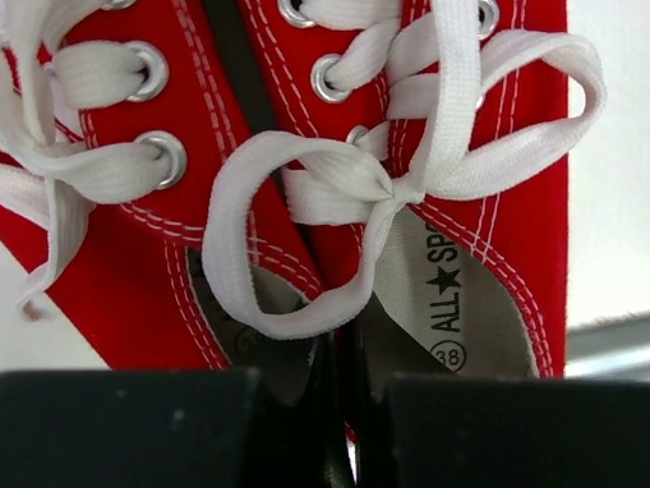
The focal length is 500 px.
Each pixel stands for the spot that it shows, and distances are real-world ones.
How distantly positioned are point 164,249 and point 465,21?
77mm

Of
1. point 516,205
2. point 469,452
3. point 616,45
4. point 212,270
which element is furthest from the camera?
point 616,45

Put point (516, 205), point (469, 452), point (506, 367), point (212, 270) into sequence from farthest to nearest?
point (506, 367)
point (516, 205)
point (212, 270)
point (469, 452)

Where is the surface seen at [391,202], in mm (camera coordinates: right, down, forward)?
(14, -8, 102)

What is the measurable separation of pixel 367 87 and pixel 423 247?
4.1 centimetres

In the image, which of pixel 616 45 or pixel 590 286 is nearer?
pixel 616 45

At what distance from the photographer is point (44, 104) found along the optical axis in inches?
3.67

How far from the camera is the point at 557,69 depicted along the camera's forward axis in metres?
0.103

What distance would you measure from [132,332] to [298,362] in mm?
52

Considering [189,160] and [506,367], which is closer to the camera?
[189,160]

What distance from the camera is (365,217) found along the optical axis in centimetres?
10.4

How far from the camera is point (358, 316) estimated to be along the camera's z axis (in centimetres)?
10.8

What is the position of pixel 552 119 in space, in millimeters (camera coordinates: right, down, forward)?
(49, -27, 106)

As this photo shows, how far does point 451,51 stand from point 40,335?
0.164 m

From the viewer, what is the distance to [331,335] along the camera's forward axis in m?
0.103

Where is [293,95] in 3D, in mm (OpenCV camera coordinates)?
(-7, -31, 105)

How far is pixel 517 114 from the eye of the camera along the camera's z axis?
10.4 cm

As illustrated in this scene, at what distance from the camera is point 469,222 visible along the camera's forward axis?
0.362 ft

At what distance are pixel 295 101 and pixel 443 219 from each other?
0.134 ft

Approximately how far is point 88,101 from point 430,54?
0.067m

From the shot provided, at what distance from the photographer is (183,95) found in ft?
0.322

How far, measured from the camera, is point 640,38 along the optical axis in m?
0.157

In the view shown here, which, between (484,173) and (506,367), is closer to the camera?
(484,173)
